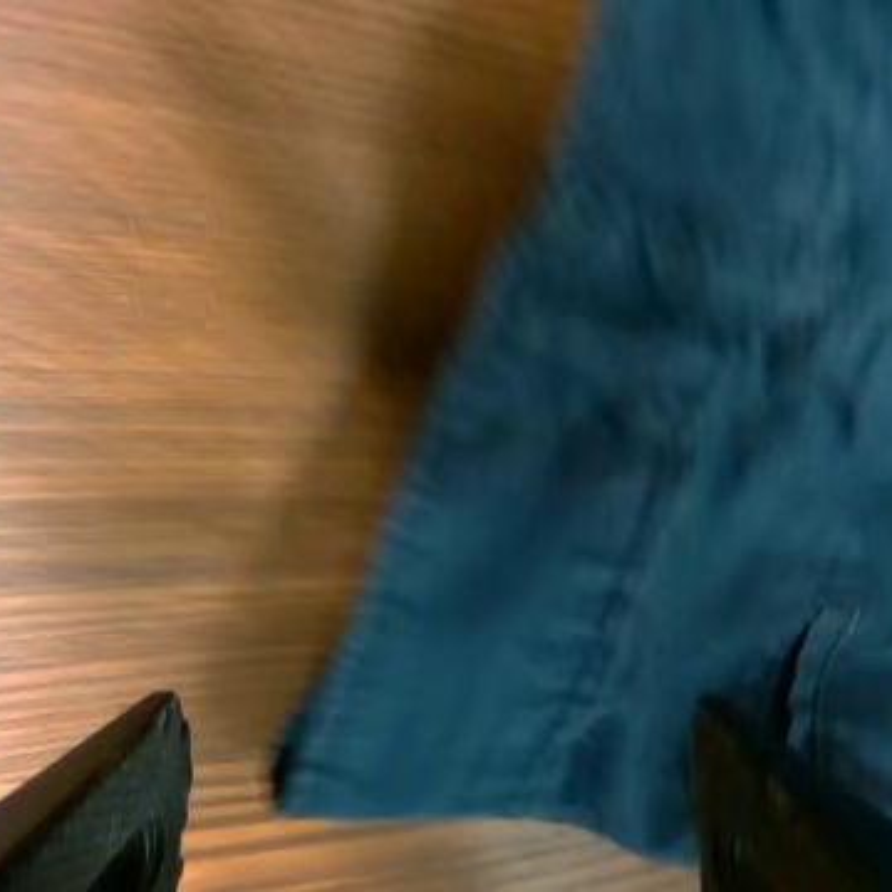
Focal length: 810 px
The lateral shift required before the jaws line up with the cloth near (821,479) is 7 centimeters right.
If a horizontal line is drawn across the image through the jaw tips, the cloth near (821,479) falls above it.
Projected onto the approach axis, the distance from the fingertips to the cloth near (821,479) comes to 6 centimeters.
